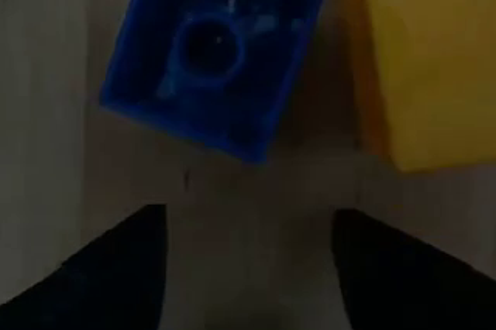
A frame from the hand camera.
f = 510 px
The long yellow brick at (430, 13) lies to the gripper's right.
